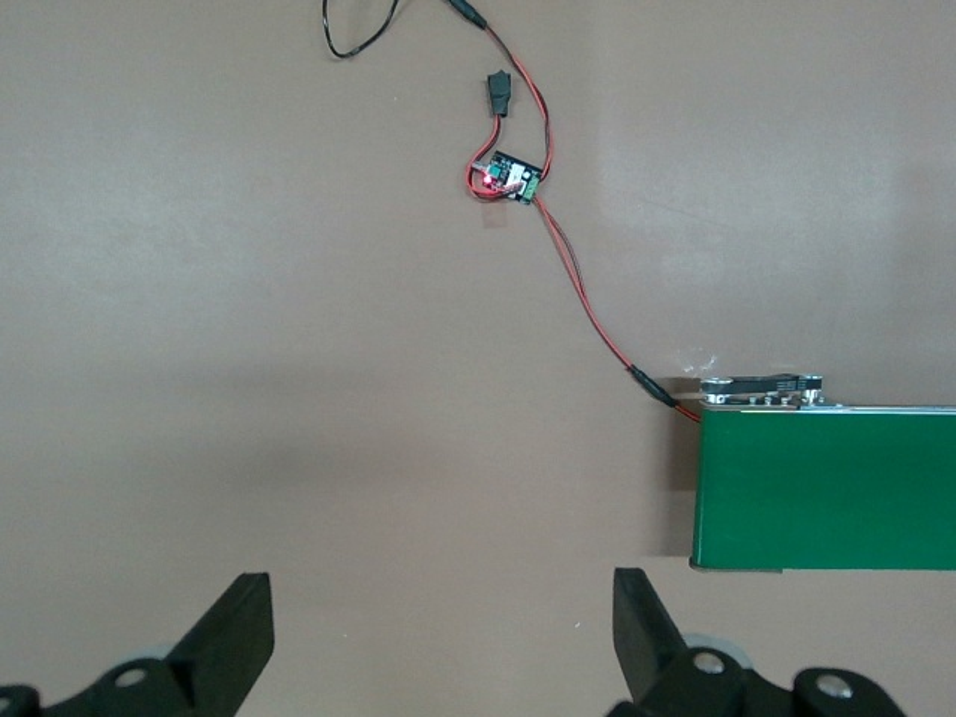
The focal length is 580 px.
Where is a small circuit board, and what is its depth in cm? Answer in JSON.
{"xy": [505, 172], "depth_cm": 54.2}
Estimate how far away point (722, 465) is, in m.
0.52
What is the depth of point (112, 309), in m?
0.58
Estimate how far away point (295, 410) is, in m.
0.59
